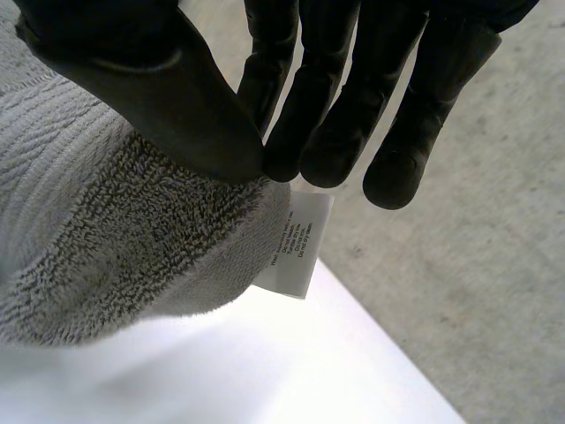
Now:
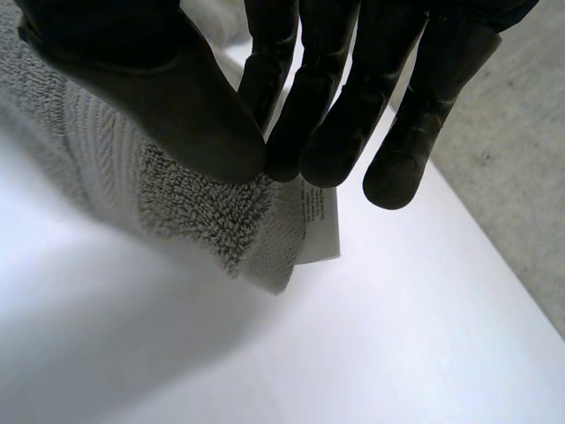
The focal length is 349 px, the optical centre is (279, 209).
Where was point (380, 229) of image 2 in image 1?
[261, 342]
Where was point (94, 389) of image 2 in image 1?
out of view
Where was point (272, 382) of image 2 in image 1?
out of view
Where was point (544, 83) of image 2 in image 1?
hidden
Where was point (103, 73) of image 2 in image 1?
on the gripper
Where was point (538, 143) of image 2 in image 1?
[390, 237]
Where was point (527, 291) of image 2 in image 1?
[409, 358]
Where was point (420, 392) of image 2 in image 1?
out of view
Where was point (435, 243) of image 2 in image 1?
[317, 339]
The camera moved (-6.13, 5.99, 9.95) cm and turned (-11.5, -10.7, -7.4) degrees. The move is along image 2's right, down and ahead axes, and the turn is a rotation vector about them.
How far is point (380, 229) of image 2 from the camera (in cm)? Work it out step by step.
Match in image 1: (261, 342)
Lens distortion: small
Corrected for the turn = (261, 342) rotated by (11.5, 10.7, 7.4) degrees = (314, 268)
Parallax in x = 314 - 380 = -66 px
Pixels from centre = 314 - 279 = 35 px
Depth = (focal length * move right - pixels from centre * move ahead) / parallax = (349 * (-6.13) - 35 * 9.95) / (-66) = (-2139.37 - 348.25) / (-66) = -2487.62 / (-66) = 37.7 cm
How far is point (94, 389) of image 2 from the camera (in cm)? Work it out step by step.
Match in image 1: out of view, so can't triangulate
Depth by eye ≈ 14.9 cm
